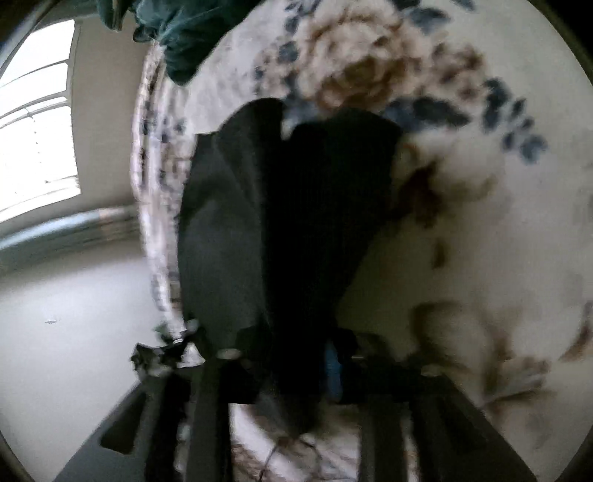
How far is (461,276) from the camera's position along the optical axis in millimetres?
87

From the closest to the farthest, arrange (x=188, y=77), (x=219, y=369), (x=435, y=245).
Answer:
(x=219, y=369), (x=435, y=245), (x=188, y=77)

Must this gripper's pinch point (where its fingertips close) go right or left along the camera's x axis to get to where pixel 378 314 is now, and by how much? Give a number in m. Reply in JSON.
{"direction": "right", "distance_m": 0.049}

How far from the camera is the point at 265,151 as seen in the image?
9.5 cm

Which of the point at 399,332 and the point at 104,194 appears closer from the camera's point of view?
the point at 399,332

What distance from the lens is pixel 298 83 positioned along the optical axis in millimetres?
140

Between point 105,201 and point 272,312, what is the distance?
81.67 inches

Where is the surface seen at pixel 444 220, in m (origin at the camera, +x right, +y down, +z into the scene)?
(0.070, -0.015, 0.090)

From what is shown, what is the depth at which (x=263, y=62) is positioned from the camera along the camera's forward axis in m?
0.162

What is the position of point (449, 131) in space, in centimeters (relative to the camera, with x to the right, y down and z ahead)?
(7.1, -5.6, 7.6)

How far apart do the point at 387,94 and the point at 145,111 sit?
0.762m

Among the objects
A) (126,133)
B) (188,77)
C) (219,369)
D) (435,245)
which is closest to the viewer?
(219,369)

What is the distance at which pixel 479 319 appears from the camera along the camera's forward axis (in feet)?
0.263

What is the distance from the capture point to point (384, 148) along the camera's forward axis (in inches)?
3.70

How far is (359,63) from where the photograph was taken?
9.9 cm

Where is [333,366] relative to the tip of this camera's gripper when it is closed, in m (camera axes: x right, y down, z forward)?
(0.013, 0.006, -0.052)

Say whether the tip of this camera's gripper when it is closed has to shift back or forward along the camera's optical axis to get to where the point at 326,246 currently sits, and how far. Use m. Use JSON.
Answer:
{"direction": "back", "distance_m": 0.029}

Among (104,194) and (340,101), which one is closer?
(340,101)

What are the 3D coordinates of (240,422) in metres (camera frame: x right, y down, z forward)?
(-0.128, 0.403, 0.417)

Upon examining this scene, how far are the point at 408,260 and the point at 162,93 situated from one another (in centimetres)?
62.7

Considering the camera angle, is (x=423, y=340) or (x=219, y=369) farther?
(x=423, y=340)

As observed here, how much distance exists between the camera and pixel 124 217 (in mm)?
1672

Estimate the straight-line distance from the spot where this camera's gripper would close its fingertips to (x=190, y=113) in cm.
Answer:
36.0

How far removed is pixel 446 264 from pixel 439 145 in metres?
0.057

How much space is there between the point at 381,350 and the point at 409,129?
0.103 metres

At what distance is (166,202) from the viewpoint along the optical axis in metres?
0.464

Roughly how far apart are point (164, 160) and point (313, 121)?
1.426ft
